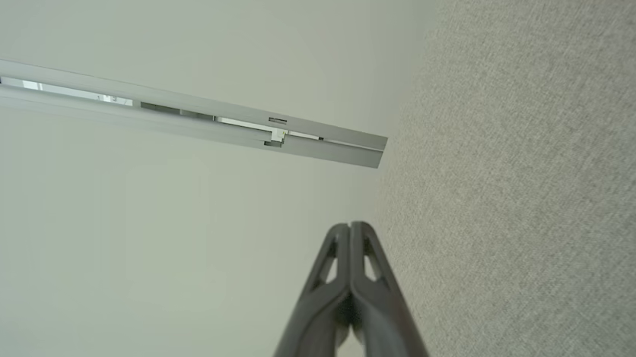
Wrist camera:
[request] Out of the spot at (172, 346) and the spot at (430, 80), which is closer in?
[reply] spot at (430, 80)
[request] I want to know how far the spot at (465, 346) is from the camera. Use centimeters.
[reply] 21.7
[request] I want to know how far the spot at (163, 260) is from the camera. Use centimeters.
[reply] 90.3
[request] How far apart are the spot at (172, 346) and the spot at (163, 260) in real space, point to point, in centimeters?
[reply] 32.7
